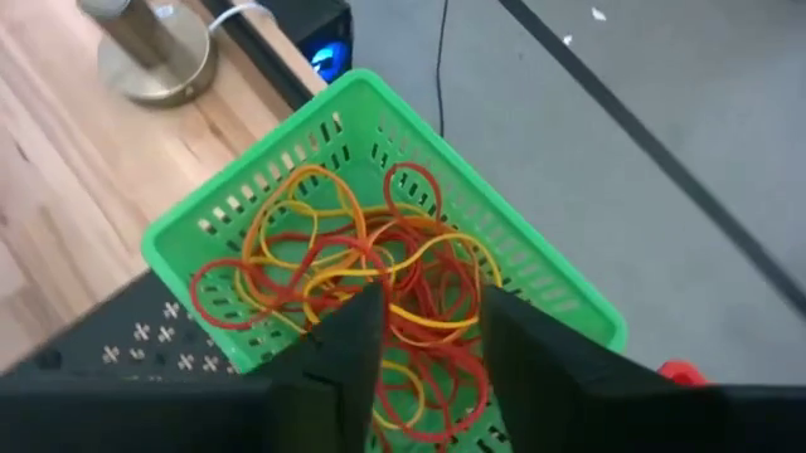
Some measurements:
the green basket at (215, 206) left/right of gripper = left
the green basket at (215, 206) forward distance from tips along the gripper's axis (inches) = 2.3
